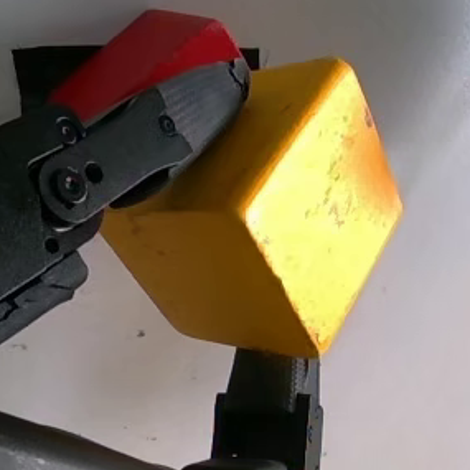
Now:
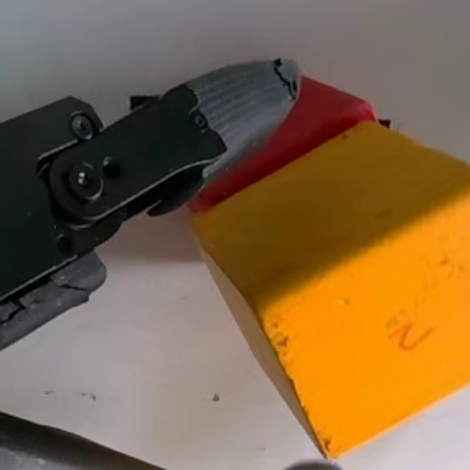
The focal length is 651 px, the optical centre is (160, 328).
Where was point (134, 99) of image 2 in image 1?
[16, 52]
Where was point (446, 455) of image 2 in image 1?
[364, 364]
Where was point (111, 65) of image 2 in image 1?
out of view
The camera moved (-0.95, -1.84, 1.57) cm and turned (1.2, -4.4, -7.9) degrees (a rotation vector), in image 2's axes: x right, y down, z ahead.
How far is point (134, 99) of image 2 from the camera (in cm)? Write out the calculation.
Same point in image 1: (16, 52)
Lens distortion: small
Without the rotation = (16, 52) rotated by (-1.2, 4.4, 7.9) degrees = (106, 58)
Parallax in y = 58 - 99 = -41 px
Pixels from centre = 58 - 328 = -270 px
Depth = (focal length * move down - pixels from centre * move ahead) / parallax = (651 * (-1.84) - (-270) * 1.57) / (-41) = (-1197.84 - (-423.9)) / (-41) = -773.94 / (-41) = 18.9 cm
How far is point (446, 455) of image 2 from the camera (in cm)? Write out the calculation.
Same point in image 1: (364, 364)
Lens distortion: small
Without the rotation = (364, 364) rotated by (-1.2, 4.4, 7.9) degrees = (413, 411)
Parallax in y = 411 - 455 = -44 px
Pixels from centre = 411 - 328 = 83 px
Depth = (focal length * move down - pixels from centre * move ahead) / parallax = (651 * (-1.84) - 83 * 1.57) / (-44) = (-1197.84 - 130.31) / (-44) = -1328.15 / (-44) = 30.2 cm
